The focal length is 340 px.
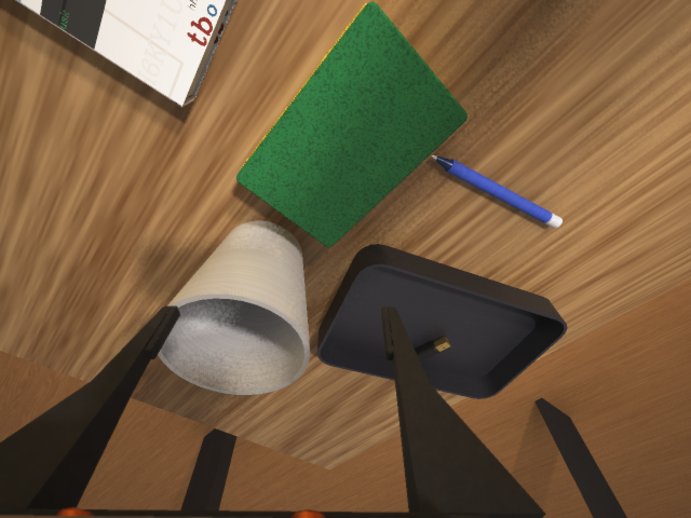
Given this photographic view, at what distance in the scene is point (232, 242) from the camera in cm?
21.2

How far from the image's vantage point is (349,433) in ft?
1.38

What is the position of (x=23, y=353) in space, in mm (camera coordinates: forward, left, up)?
(322, 309, -91)

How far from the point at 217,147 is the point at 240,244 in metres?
0.06

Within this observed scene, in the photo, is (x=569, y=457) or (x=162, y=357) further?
(x=569, y=457)

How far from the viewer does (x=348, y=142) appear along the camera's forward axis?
0.18m

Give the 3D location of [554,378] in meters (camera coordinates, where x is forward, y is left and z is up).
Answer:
(1.601, -0.995, -0.568)

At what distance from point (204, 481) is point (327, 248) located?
1797 mm

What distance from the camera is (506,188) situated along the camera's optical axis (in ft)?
0.75

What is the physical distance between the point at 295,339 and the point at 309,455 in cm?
32.2

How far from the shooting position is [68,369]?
0.34 meters

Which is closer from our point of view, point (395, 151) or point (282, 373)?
point (395, 151)

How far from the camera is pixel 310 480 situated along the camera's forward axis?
2248 mm

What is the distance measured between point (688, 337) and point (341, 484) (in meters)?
2.09

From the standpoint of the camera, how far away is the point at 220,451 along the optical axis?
1.61 meters

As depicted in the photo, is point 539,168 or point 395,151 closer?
point 395,151

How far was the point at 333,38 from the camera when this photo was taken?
0.18 metres

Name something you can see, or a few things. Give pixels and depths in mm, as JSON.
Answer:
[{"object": "pen", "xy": [498, 191], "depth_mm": 220}, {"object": "plug", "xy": [432, 349], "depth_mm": 306}, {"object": "tray", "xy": [435, 315], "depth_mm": 295}, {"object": "cup", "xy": [242, 329], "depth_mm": 237}, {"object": "sponge", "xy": [352, 130], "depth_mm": 174}]
